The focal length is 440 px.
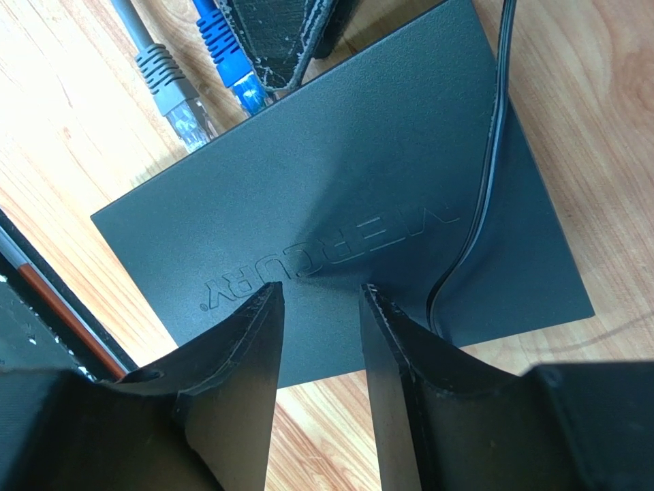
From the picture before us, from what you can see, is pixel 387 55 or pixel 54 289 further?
pixel 54 289

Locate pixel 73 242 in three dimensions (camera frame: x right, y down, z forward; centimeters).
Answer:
(-13.0, -0.2, 22.4)

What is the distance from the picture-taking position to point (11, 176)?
21.8 centimetres

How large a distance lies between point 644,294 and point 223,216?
0.147m

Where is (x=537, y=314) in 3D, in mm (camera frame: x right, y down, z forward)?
(67, 22, 139)

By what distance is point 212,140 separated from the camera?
0.482 feet

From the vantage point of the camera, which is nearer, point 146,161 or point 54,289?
point 146,161

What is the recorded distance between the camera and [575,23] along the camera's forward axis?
0.403ft

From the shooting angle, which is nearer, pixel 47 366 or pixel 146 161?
pixel 146 161

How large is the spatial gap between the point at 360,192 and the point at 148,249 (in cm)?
8.9

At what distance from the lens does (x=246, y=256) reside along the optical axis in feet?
0.529

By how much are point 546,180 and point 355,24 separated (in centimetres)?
8.0

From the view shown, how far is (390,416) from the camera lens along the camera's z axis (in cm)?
8.4

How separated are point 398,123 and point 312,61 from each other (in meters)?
0.044

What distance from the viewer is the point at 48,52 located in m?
0.181

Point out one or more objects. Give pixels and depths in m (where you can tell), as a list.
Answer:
- grey plug [172, 86]: 0.153 m
- thin black cable [484, 174]

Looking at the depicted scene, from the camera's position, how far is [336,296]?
15.7 centimetres

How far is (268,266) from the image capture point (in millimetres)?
160
